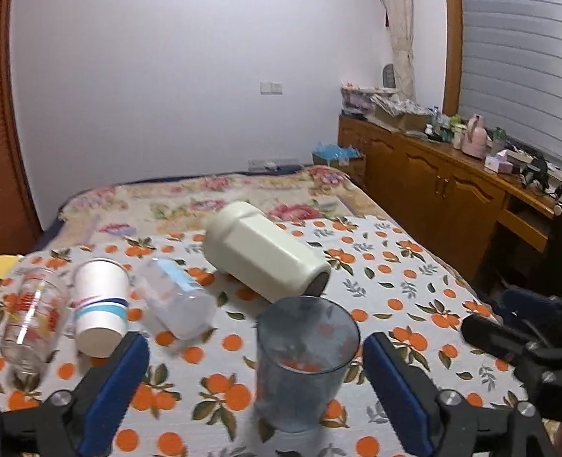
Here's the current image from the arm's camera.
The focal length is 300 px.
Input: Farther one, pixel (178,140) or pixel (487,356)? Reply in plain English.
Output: Comparing pixel (178,140) with pixel (487,356), the object at greater depth is pixel (178,140).
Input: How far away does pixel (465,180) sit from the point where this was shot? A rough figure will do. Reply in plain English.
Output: From the lens, pixel (465,180) is about 1.30 meters away.
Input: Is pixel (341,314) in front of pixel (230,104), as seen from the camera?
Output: yes
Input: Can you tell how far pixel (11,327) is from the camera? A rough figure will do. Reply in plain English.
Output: Along the camera's viewing axis, pixel (11,327) is 0.19 meters out.
